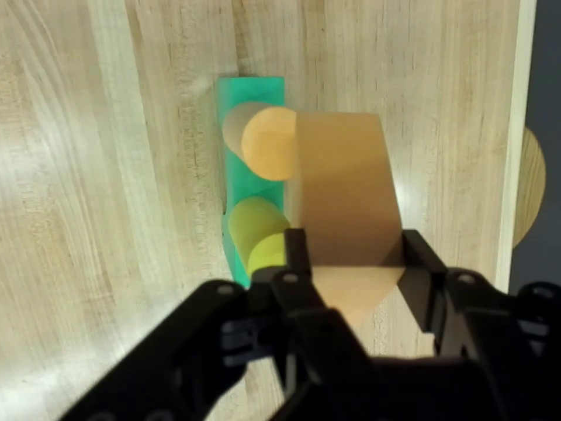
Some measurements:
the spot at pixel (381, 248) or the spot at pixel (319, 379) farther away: The spot at pixel (381, 248).
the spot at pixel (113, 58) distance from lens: 326 mm.
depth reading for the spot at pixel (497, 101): 422 mm.
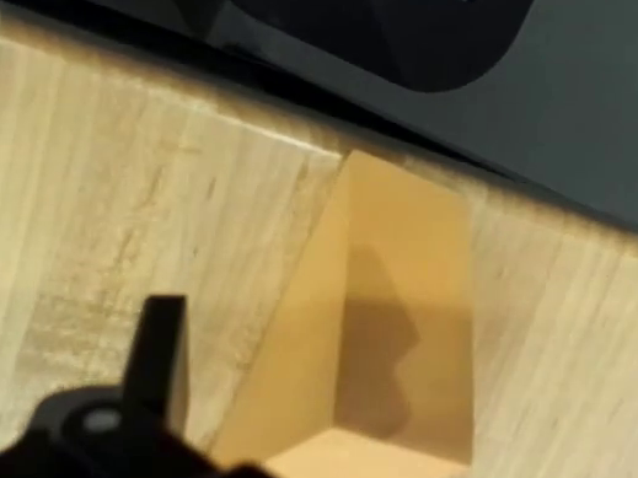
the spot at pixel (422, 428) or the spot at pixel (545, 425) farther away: The spot at pixel (545, 425).
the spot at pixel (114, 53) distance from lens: 207 mm.
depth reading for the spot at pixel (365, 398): 196 mm.
